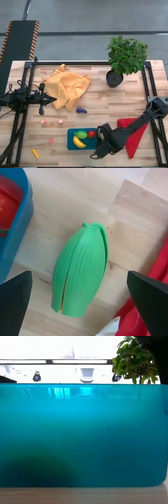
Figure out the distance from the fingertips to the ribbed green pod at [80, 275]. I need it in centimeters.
Estimated at 4.0 cm.

